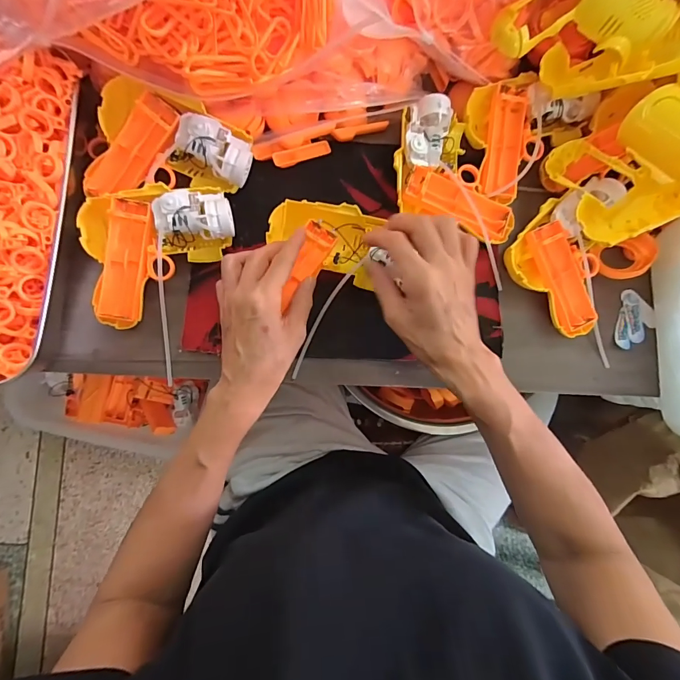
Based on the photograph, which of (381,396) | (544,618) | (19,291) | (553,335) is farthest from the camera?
(381,396)

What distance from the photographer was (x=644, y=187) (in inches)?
13.51

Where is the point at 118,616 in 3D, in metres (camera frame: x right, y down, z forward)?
(-0.154, 0.193, 0.261)

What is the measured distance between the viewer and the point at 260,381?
0.303 metres

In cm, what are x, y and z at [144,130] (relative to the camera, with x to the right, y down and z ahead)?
(-18.2, -19.4, 34.8)

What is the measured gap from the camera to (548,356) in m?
0.416

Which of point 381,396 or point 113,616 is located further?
point 381,396

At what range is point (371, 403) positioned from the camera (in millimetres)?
559

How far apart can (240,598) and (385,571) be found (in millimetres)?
89

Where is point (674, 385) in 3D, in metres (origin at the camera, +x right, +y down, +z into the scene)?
(0.335, 0.046, 0.377)

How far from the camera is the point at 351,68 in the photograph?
0.369 m

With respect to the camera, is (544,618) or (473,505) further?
(473,505)

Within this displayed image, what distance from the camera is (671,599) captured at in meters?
0.507

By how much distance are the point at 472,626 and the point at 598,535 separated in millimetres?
160

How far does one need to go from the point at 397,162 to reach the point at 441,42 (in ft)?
0.377

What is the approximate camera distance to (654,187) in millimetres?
337

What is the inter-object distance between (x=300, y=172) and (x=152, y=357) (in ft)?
0.800

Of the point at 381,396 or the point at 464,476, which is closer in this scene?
the point at 464,476

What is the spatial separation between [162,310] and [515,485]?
0.360 metres

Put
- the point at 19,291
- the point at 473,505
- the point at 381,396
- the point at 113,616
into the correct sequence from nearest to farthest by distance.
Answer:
the point at 113,616
the point at 19,291
the point at 473,505
the point at 381,396

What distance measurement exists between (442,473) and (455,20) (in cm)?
50.1

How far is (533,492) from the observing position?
1.028 feet

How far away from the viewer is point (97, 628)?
25.3cm
